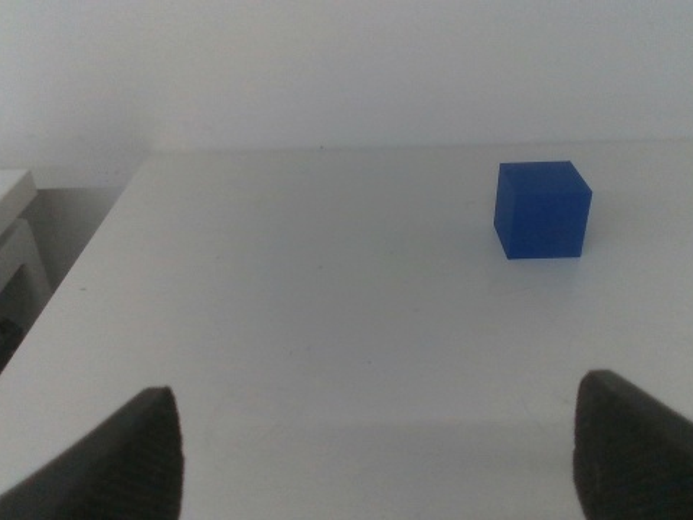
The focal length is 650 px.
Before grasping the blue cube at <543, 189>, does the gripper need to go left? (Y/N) N
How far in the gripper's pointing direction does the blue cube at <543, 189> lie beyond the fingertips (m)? About 0.322m
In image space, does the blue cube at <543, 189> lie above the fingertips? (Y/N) Y
